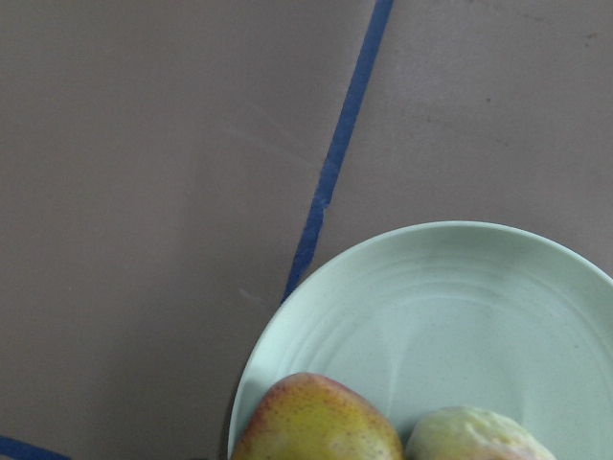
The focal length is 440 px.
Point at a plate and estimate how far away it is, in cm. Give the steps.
Position in the image: (435, 315)
Endpoints: (421, 415), (425, 224)
Span in the image = √((425 - 421)² + (415 - 224)²) = 191 px
True span ≈ 10.1 cm
Distance from the camera = focal length · true span / span in the image = 440 · 10.1 / 191 = 23.3 cm
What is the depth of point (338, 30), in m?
0.269
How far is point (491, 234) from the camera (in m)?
0.230
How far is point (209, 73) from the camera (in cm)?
26.7
